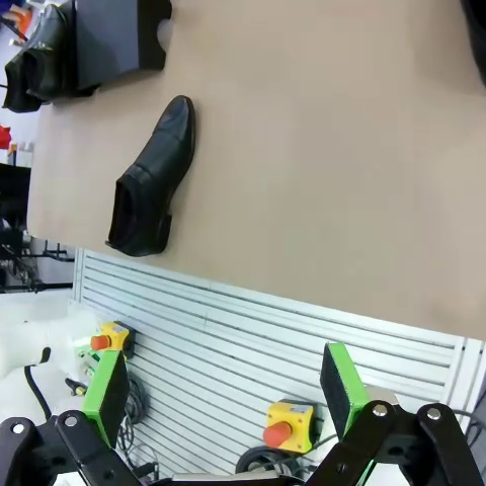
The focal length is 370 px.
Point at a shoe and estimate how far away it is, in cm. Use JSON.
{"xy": [141, 225], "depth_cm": 55.1}
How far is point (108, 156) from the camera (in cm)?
73.1
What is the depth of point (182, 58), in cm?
60.2
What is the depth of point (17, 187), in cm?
190.3
